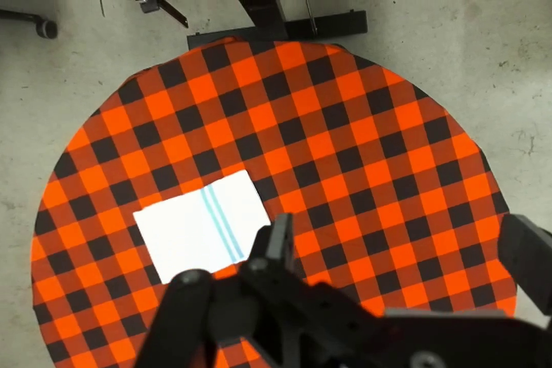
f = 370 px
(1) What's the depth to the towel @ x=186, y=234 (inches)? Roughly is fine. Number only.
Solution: 27
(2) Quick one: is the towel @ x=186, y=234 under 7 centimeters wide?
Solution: No.
